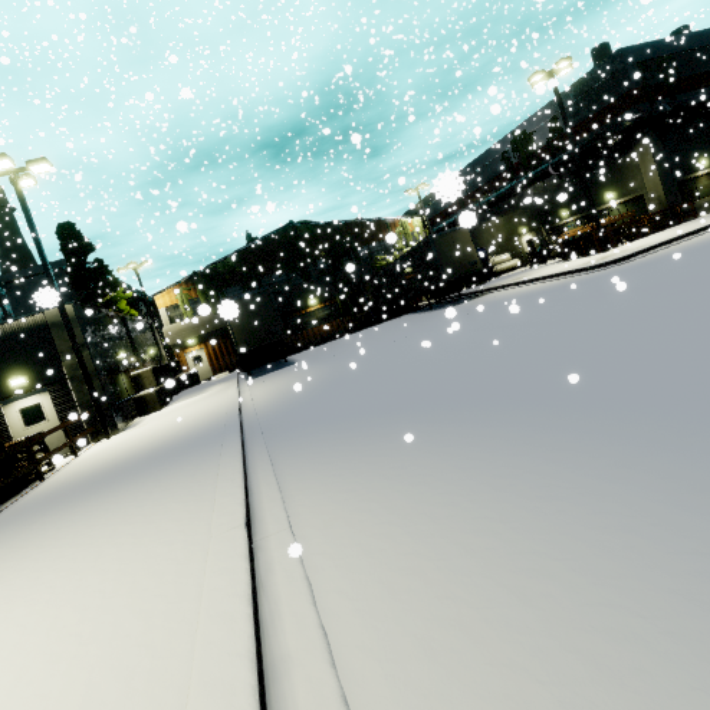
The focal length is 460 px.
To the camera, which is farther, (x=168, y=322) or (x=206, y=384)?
(x=168, y=322)

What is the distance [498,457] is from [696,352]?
3.22 m

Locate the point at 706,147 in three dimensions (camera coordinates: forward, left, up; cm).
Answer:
(2786, -2196, 1303)

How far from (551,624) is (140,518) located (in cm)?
518

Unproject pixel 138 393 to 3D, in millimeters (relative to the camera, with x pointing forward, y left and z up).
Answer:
(21073, 9827, -1663)

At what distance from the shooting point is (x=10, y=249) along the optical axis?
52.0 meters

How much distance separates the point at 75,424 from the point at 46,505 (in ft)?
29.1

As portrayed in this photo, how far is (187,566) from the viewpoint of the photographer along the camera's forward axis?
419 cm

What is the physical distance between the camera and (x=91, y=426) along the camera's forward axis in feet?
54.4

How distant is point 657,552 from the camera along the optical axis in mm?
2835

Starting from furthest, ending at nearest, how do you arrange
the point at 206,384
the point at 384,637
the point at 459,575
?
the point at 206,384 → the point at 459,575 → the point at 384,637

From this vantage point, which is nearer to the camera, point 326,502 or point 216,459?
point 326,502

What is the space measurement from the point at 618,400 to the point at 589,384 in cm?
84

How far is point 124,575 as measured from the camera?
4482mm

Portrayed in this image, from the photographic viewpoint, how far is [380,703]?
2495 mm

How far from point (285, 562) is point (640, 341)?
6263 mm

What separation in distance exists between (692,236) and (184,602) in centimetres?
2314

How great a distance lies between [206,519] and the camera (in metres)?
5.20

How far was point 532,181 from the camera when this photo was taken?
34.7 m

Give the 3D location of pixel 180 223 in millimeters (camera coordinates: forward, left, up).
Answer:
(6688, 2589, 1964)

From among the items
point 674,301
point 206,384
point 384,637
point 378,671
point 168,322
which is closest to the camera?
point 378,671

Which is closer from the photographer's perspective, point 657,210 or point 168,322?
point 657,210

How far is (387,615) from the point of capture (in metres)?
3.11
